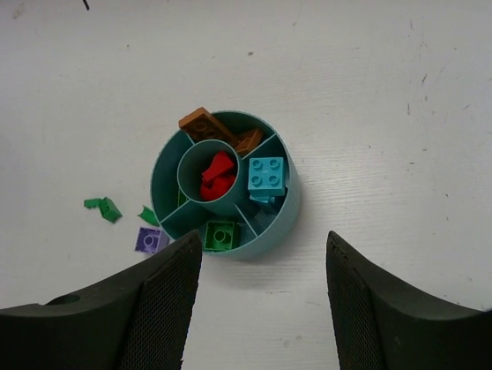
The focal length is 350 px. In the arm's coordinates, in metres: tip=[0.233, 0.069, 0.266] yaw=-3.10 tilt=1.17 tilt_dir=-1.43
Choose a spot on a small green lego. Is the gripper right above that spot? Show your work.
Small green lego: at (222, 233)
Where the gripper would land: (323, 276)
Error right in the picture ≈ -0.107 m
Error up in the picture ≈ 0.045 m
Picture right, in the arm's axes = (cos(yaw), sin(yaw)) = (cos(-3.10), sin(-3.10)) = (-0.999, -0.042)
Picture up, in the arm's axes = (-sin(yaw), cos(yaw)) = (0.042, -0.999)
Move = error right · picture right + error up · picture up = -0.107 · (-0.999, -0.042) + 0.045 · (0.042, -0.999) = (0.109, -0.040) m
Target = tip + move = (0.233, 0.069) + (0.109, -0.040) = (0.342, 0.029) m
Length of the move = √(0.109² + (-0.040)²) = 0.116 m
Lined up (within 0.02 m)? 0.116 ≥ 0.02, so no
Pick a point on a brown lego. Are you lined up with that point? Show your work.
Brown lego: at (199, 124)
Where the gripper would land: (323, 276)
Error right in the picture ≈ -0.115 m
Error up in the picture ≈ 0.149 m
Picture right, in the arm's axes = (cos(yaw), sin(yaw)) = (cos(-3.10), sin(-3.10)) = (-0.999, -0.042)
Picture up, in the arm's axes = (-sin(yaw), cos(yaw)) = (0.042, -0.999)
Move = error right · picture right + error up · picture up = -0.115 · (-0.999, -0.042) + 0.149 · (0.042, -0.999) = (0.121, -0.144) m
Target = tip + move = (0.233, 0.069) + (0.121, -0.144) = (0.354, -0.075) m
Length of the move = √(0.121² + (-0.144)²) = 0.188 m
Lined up (within 0.02 m)? 0.188 ≥ 0.02, so no
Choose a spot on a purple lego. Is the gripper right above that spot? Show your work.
Purple lego: at (152, 239)
Where the gripper would land: (323, 276)
Error right in the picture ≈ -0.210 m
Error up in the picture ≈ 0.045 m
Picture right, in the arm's axes = (cos(yaw), sin(yaw)) = (cos(-3.10), sin(-3.10)) = (-0.999, -0.042)
Picture up, in the arm's axes = (-sin(yaw), cos(yaw)) = (0.042, -0.999)
Move = error right · picture right + error up · picture up = -0.210 · (-0.999, -0.042) + 0.045 · (0.042, -0.999) = (0.212, -0.036) m
Target = tip + move = (0.233, 0.069) + (0.212, -0.036) = (0.445, 0.033) m
Length of the move = √(0.212² + (-0.036)²) = 0.215 m
Lined up (within 0.02 m)? 0.215 ≥ 0.02, so no
